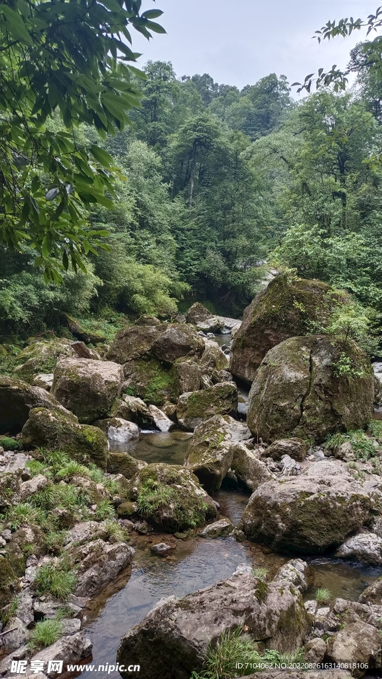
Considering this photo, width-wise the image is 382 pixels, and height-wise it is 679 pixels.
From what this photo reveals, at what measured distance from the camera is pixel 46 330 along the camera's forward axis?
18.8 m

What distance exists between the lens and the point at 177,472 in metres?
7.05

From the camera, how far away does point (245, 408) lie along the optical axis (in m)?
12.2

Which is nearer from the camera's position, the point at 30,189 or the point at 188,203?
the point at 30,189

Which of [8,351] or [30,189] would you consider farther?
[8,351]

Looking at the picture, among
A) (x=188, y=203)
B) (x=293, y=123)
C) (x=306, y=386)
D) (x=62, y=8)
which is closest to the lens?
(x=62, y=8)

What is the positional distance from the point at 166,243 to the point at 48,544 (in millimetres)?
29925

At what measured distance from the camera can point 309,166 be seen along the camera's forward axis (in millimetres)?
23250

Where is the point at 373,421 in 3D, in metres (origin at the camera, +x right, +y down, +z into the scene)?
(4.61, 2.07, 9.87)

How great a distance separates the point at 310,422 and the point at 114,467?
4.69 meters

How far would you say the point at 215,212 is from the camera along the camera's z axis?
36219 mm

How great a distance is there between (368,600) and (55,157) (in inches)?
196

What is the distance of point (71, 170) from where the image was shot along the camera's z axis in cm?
219

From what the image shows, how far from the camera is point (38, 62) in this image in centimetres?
192

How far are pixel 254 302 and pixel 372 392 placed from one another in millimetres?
4833

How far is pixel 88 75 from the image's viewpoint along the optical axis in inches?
79.6

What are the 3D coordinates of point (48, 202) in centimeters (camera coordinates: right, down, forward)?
(-99, -95, 271)

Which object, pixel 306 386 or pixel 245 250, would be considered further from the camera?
pixel 245 250

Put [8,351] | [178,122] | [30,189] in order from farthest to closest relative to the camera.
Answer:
1. [178,122]
2. [8,351]
3. [30,189]

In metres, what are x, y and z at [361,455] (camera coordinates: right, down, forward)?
(3.64, 2.49, 8.35)

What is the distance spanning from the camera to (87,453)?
775 cm

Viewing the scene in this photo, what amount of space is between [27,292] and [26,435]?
9.81 meters

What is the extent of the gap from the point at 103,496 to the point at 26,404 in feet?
10.7
